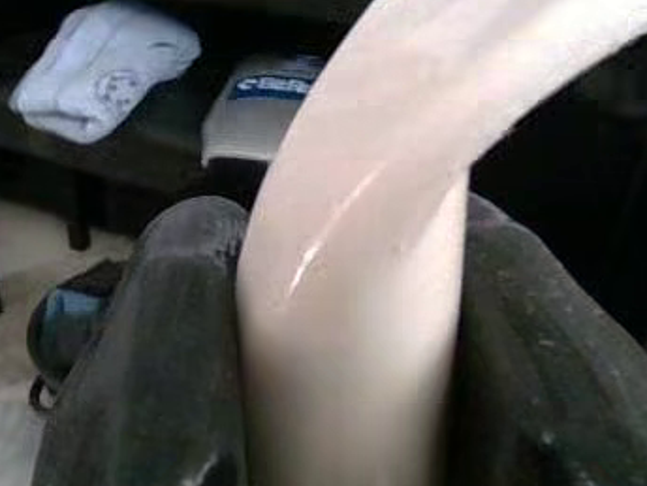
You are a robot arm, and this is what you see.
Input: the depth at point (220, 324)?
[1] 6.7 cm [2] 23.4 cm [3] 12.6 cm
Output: 1
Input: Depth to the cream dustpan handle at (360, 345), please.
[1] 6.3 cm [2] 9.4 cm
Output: 1
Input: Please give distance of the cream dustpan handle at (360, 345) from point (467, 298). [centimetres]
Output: 1.4 cm
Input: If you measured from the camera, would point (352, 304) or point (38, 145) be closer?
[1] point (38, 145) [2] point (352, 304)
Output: 2
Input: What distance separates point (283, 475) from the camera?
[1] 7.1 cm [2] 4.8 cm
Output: 1
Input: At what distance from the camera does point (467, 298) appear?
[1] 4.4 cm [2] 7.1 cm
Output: 2
